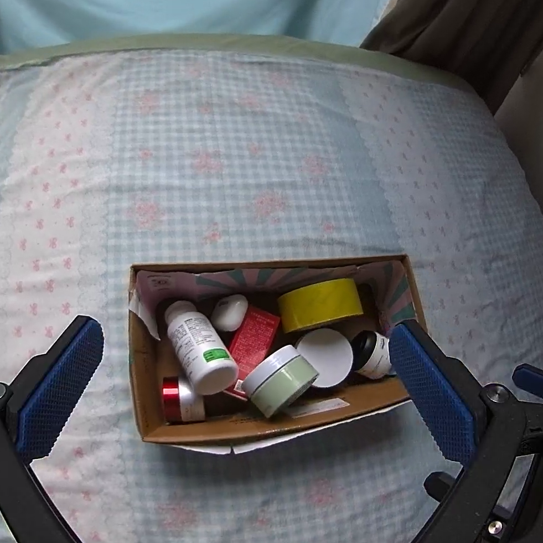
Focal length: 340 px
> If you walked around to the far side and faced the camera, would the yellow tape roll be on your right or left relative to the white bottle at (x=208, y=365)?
Left
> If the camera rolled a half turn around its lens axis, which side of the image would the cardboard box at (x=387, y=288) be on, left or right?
Left
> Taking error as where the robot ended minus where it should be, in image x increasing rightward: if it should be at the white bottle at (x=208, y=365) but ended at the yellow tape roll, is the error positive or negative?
Positive
